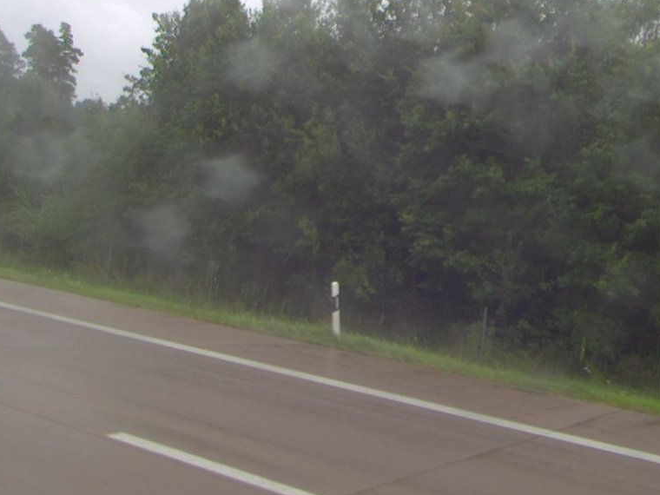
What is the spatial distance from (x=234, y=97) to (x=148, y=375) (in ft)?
85.0

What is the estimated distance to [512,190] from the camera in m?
25.3

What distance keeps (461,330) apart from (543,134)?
26.1 ft

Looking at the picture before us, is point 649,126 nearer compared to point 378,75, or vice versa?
point 649,126

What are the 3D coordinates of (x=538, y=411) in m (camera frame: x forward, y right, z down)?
(9.48, 2.34, 1.76)

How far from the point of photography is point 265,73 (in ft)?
105

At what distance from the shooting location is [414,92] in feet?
93.9

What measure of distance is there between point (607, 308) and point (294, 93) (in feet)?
50.0

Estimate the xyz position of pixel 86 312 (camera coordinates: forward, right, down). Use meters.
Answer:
(13.32, -3.73, 0.95)

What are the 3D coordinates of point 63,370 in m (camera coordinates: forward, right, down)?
(8.22, -2.51, 1.12)

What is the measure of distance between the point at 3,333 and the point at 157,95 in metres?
34.8

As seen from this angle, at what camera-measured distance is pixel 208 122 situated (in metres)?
33.4

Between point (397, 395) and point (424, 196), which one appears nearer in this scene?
point (397, 395)

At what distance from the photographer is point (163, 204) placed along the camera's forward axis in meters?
34.5

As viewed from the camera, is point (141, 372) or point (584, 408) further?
point (584, 408)

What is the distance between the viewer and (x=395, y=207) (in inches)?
1138

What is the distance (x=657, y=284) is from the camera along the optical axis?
24.7 metres

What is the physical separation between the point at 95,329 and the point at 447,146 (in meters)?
17.6

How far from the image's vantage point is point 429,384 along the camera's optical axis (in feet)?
34.2

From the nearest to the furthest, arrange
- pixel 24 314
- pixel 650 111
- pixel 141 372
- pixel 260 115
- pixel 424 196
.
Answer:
pixel 141 372 → pixel 24 314 → pixel 650 111 → pixel 424 196 → pixel 260 115

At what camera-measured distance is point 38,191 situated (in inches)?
1633

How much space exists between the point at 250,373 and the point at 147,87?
34.1m

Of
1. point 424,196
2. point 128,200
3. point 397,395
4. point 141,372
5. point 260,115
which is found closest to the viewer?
point 141,372
